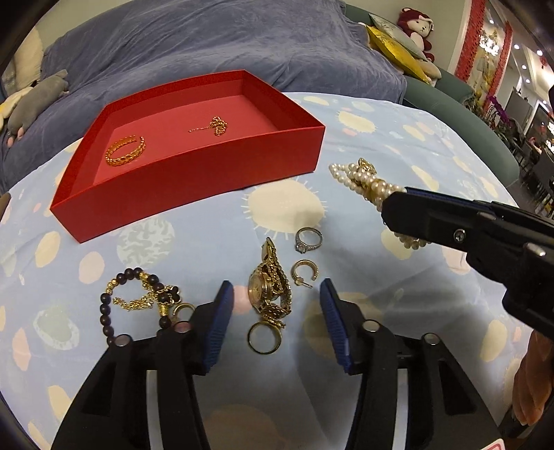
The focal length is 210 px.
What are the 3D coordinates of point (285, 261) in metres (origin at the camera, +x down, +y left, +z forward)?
(0.020, -0.005, 0.146)

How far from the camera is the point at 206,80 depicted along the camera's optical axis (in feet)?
0.879

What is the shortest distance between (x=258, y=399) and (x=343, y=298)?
0.083m

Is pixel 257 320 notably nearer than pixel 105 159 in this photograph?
Yes

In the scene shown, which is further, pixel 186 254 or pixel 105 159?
pixel 105 159

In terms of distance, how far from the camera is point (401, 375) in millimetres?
101

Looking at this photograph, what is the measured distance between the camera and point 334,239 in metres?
0.160

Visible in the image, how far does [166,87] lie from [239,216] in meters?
0.274

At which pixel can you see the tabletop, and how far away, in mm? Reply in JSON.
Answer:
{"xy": [398, 131], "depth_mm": 304}

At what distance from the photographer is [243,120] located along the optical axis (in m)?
0.254

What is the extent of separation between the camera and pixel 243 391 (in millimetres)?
94

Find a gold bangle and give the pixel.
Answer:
(124, 154)

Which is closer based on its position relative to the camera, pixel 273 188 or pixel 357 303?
pixel 357 303

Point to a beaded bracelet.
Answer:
[138, 301]

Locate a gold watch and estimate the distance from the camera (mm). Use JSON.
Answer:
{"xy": [270, 287], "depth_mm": 127}

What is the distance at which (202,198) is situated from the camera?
17.0cm

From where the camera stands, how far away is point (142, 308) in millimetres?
114

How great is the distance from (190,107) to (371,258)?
1.085 feet

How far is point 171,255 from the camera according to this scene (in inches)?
5.47

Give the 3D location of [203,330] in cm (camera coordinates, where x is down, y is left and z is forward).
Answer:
(3.9, 3.0, 7.6)

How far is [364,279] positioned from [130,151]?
0.292m

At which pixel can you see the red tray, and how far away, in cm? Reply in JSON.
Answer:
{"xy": [193, 179], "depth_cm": 15.1}
